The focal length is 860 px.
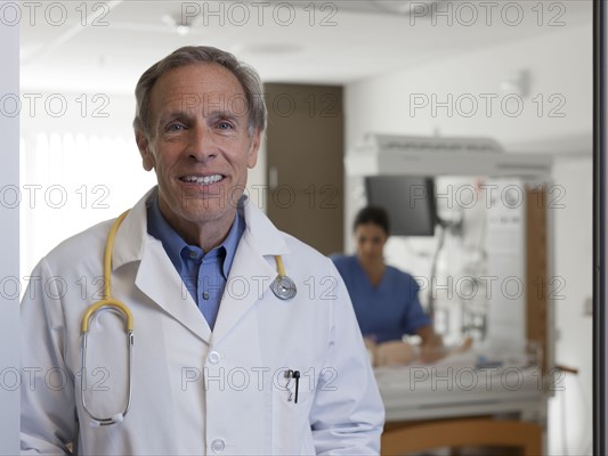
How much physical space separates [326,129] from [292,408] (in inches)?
106

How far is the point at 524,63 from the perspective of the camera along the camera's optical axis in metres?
2.61

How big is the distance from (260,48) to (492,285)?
1.07 metres

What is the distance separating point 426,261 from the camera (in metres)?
3.24

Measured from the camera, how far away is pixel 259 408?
0.88 metres

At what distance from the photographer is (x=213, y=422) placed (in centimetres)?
83

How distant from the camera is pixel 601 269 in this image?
89cm

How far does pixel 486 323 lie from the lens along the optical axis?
2.69 m

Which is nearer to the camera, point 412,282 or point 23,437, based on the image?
point 23,437

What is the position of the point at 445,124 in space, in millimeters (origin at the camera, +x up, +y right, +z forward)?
(373, 511, 3106)

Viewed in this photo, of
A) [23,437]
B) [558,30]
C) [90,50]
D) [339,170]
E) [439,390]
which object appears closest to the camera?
[23,437]

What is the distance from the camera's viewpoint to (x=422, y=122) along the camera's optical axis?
10.5ft

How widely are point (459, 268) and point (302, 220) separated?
2.22 feet

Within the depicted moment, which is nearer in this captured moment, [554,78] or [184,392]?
[184,392]

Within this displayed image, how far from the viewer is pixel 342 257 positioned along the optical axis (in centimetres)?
248

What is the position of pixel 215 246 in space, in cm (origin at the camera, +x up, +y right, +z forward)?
(-2, -10, 93)

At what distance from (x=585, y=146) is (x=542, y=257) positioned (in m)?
0.33

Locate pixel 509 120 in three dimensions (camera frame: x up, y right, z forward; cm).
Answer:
(35, 66, 278)

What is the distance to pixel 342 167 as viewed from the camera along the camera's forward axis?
3.49 m

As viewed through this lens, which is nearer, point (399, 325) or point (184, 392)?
point (184, 392)

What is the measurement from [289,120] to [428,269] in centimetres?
81

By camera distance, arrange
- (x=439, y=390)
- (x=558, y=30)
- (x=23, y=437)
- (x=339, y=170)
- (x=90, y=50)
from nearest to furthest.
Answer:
(x=23, y=437) → (x=90, y=50) → (x=439, y=390) → (x=558, y=30) → (x=339, y=170)

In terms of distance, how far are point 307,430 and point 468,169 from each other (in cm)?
163
